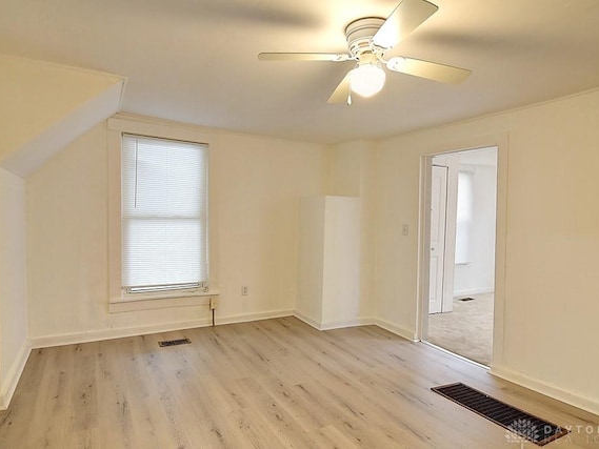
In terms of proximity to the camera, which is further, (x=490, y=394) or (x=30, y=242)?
(x=30, y=242)

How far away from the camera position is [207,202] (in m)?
4.21

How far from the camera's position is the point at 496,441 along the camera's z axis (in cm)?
224

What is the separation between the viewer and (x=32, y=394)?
260cm

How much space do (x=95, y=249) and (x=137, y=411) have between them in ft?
6.01

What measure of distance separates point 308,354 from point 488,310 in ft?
10.5

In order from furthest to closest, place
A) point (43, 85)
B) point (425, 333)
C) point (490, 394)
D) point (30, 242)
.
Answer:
point (425, 333) → point (30, 242) → point (490, 394) → point (43, 85)

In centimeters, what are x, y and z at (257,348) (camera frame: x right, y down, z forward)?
(-41, 121, 361)

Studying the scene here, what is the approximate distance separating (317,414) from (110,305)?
2434 mm

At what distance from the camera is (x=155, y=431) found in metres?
2.23

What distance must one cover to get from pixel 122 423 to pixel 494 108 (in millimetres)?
3559

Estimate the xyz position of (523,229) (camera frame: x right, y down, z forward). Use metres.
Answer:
(1.81, 0.04, 3.04)

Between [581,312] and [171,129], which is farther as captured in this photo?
[171,129]

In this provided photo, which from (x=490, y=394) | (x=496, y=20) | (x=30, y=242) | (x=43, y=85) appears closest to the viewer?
(x=496, y=20)

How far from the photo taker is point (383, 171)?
14.6ft

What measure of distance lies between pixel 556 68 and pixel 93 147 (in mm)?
3803

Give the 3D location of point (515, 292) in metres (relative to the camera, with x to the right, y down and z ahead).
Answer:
(1.77, 0.56, 3.09)

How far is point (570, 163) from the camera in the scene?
276cm

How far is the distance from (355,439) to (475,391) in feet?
3.96

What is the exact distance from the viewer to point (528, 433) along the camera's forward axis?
233 cm

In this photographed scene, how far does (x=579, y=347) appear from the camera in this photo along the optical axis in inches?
106

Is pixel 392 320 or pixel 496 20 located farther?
pixel 392 320

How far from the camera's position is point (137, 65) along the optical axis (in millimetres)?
2333
